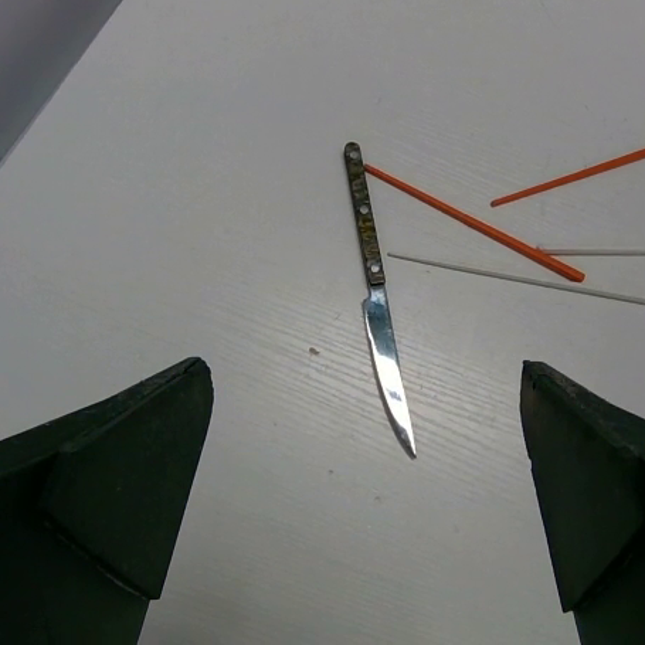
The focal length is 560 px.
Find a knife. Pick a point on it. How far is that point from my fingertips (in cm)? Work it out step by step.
Where the fingertips would meet: pixel (363, 373), depth ≈ 14.9 cm
Knife: pixel (376, 312), depth ≈ 39.2 cm
Forward = object depth - fingertip depth = 39.2 - 14.9 = 24.3 cm
Right of the fingertips ≈ 0.0 cm
Down from the fingertips ≈ -1.5 cm
Total distance = √(forward² + right² + down²) = √(24.3² + 0.0² + (-1.5)²) = 24.3 cm
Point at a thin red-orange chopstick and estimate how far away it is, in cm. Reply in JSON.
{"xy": [496, 234], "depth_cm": 42.3}
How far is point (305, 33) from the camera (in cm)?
45.7
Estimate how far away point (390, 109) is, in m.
0.45
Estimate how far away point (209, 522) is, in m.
0.34
